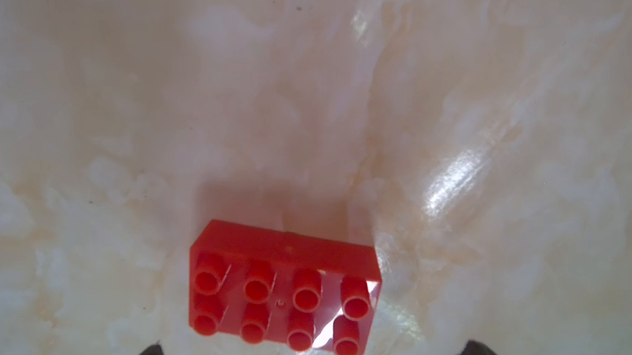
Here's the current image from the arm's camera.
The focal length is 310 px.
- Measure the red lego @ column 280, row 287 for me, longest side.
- close to 60 mm
